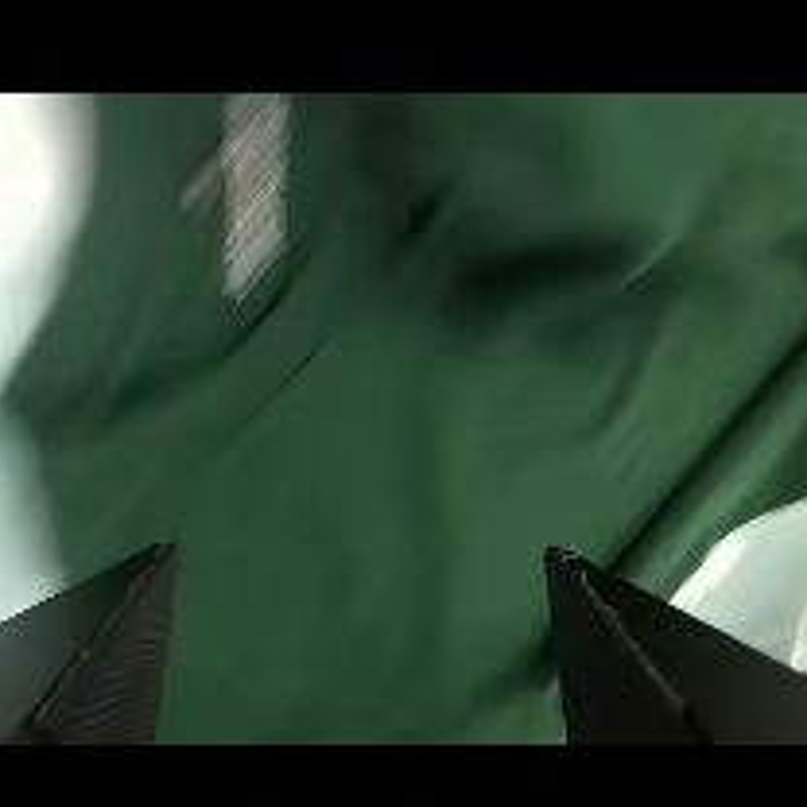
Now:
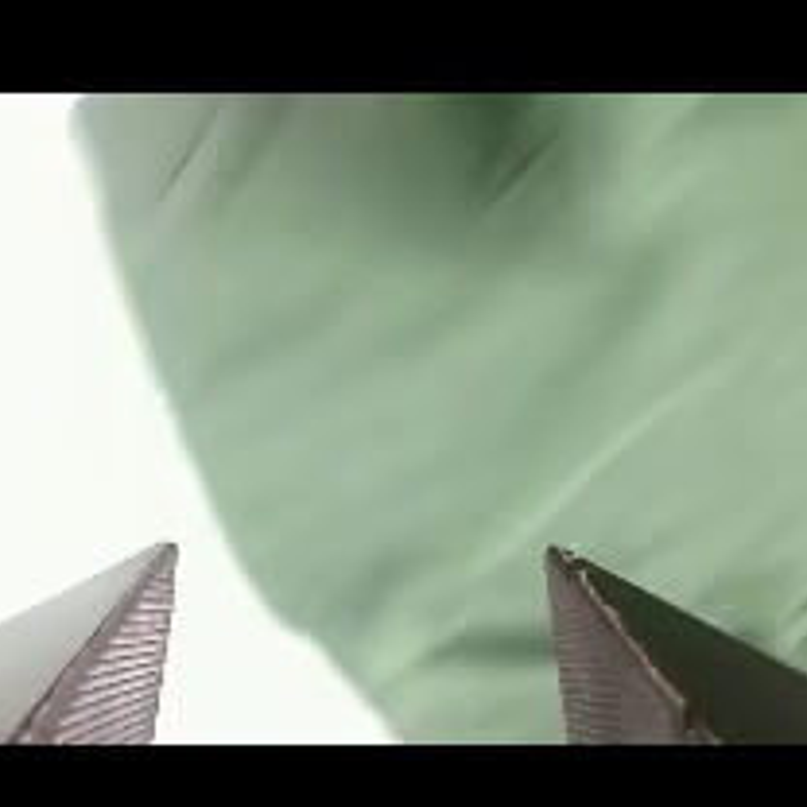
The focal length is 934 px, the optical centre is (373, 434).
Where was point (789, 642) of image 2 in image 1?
[445, 728]
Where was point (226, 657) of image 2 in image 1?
out of view
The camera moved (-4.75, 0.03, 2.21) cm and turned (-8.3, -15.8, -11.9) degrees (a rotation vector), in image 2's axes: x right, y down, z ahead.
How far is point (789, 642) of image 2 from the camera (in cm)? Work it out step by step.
In image 1: (445, 728)
Lens distortion: small
With the camera's turn undone = (445, 728) rotated by (8.3, 15.8, 11.9) degrees = (656, 632)
Shift in x = 656 - 789 = -133 px
Pixels from centre = 656 - 373 = 283 px
Depth = (focal length * move right - pixels from centre * move ahead) / shift = (934 * (-4.75) - 283 * 2.21) / (-133) = (-4436.5 - 625.43) / (-133) = -5061.93 / (-133) = 38.1 cm
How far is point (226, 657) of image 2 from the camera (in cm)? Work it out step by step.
In image 1: out of view, so can't triangulate
Depth by eye ~ 28.4 cm
